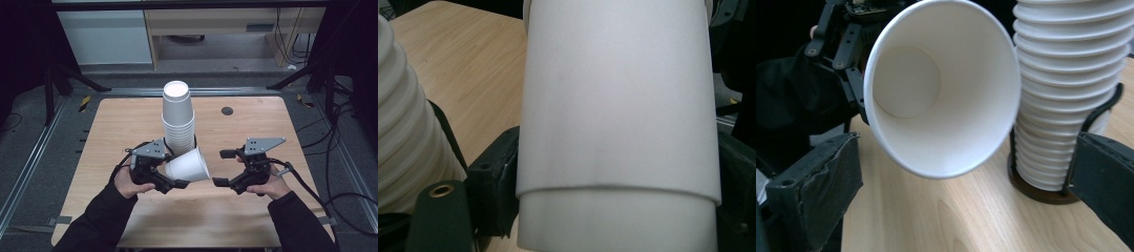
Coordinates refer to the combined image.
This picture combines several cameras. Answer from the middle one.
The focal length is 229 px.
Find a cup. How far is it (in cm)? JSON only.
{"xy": [616, 105], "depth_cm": 6.1}
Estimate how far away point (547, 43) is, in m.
0.071
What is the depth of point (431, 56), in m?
0.382
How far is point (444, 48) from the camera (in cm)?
40.0
